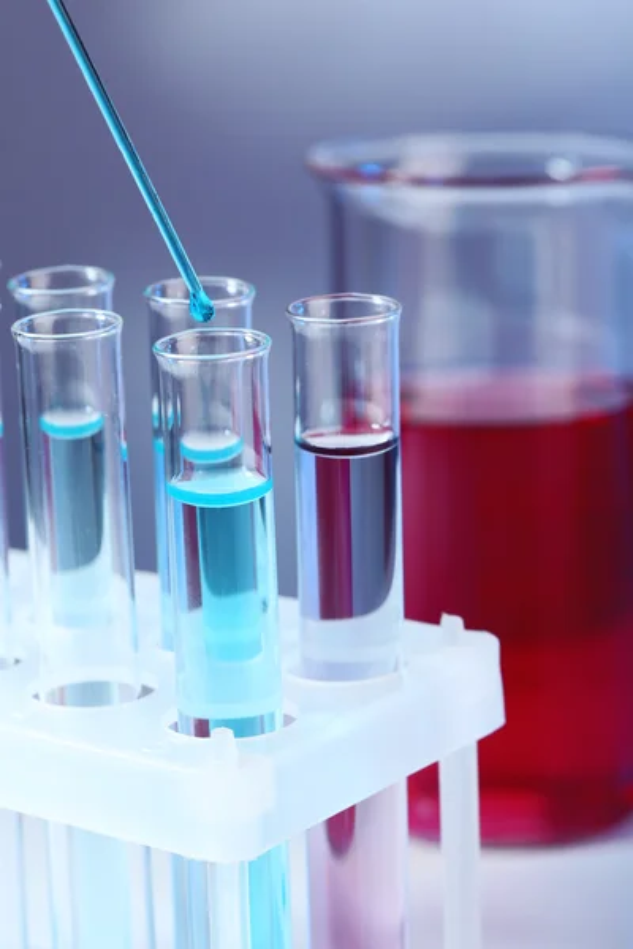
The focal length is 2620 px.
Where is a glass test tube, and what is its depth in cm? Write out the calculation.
Position in the image: (160, 328)
Opposite edges: (163, 644), (201, 277)
Apparent span = sqrt((201 - 163)^2 + (644 - 277)^2) = 369 px
Actual span ≈ 6.0 cm
Distance = focal length * actual span / apparent span = 2620 * 6.0 / 369 = 42.6 cm
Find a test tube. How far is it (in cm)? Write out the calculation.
Position in the image: (79, 576)
Opposite edges: (70, 310), (94, 946)
Apparent span = sqrt((94 - 70)^2 + (946 - 310)^2) = 636 px
Actual span ≈ 9.9 cm
Distance = focal length * actual span / apparent span = 2620 * 9.9 / 636 = 40.8 cm
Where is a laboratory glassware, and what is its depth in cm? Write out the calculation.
Position in the image: (350, 584)
Opposite edges: (345, 294), (360, 945)
Apparent span = sqrt((360 - 345)^2 + (945 - 294)^2) = 651 px
Actual span ≈ 10.0 cm
Distance = focal length * actual span / apparent span = 2620 * 10.0 / 651 = 40.2 cm
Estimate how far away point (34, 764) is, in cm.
39.2
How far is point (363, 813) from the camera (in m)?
0.41
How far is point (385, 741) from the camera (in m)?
0.40
